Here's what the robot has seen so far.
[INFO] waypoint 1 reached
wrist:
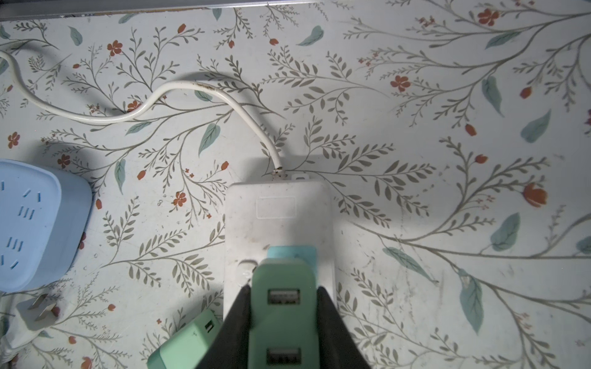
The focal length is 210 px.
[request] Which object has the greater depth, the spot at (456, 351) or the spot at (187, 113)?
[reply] spot at (187, 113)
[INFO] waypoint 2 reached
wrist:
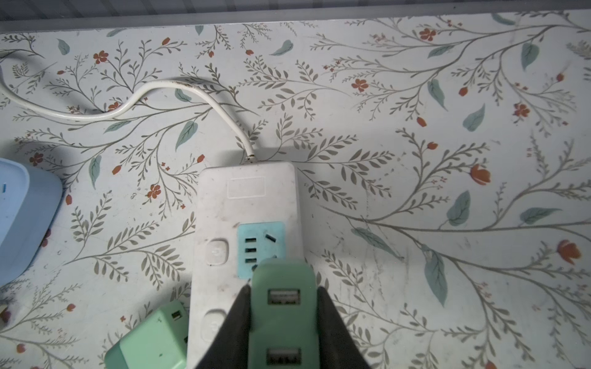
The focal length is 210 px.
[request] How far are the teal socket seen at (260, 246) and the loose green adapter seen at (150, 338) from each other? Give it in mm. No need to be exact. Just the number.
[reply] 90
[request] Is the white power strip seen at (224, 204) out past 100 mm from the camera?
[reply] yes
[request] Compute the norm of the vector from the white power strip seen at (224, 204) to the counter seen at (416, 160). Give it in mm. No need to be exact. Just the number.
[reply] 167
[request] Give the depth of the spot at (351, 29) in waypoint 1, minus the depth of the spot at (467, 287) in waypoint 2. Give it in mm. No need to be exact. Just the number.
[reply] 43
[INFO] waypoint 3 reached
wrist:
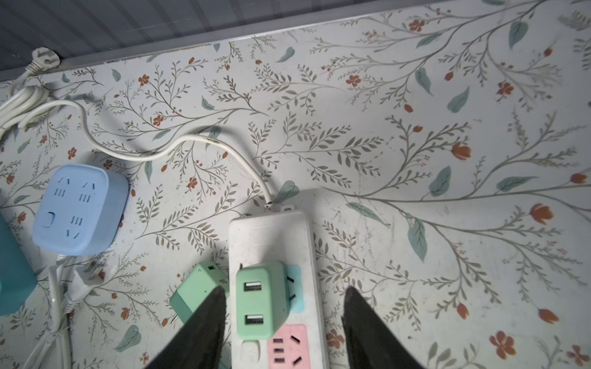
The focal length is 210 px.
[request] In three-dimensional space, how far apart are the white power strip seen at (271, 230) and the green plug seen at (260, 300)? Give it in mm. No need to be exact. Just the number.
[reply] 62
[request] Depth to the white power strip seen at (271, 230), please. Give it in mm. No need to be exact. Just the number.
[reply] 188
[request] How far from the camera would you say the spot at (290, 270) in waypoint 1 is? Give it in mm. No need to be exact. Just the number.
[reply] 83
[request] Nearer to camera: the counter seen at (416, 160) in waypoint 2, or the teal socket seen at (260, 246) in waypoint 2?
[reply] teal socket
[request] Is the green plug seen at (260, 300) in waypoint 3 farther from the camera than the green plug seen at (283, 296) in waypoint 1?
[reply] yes
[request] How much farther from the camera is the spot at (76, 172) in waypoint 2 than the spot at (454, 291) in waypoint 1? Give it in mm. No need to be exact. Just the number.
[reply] 53
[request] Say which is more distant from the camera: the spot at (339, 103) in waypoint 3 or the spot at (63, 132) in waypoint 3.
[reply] spot at (63, 132) in waypoint 3
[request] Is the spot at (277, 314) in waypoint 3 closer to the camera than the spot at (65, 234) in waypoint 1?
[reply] yes
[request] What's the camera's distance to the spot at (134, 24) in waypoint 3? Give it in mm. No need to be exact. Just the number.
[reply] 327
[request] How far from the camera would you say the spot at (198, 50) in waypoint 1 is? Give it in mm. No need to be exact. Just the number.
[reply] 215
